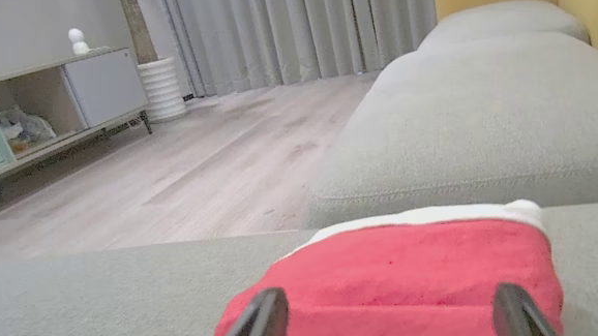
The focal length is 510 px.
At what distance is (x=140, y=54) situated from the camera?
3511 millimetres

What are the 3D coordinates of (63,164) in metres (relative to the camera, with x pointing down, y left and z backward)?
(0.002, 1.220, -2.944)

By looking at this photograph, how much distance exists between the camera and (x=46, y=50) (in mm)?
3092

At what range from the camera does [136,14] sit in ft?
11.342

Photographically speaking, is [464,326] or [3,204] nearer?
[464,326]

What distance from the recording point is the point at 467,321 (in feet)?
0.617

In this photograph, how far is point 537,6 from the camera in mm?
2138

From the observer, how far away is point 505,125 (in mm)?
660

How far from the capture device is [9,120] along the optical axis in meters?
2.669

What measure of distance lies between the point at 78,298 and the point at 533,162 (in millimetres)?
488

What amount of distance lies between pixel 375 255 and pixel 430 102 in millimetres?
658

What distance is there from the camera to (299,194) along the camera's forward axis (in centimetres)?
167.1

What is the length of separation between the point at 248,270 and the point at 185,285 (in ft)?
0.159

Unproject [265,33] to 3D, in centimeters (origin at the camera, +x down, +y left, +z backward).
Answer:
(-93.5, 21.8, -393.9)

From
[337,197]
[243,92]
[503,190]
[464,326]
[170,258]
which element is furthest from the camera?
[243,92]

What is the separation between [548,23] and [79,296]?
170.5cm

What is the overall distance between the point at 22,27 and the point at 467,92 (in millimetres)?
2760

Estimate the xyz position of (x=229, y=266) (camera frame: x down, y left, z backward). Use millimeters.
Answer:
(78, 55, -413)

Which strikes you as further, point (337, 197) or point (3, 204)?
point (3, 204)

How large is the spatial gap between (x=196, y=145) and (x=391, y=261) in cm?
251.9

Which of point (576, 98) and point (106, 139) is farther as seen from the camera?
point (106, 139)

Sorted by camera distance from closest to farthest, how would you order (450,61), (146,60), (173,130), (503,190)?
(503,190) < (450,61) < (173,130) < (146,60)

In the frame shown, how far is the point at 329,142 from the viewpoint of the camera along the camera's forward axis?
2.186 metres
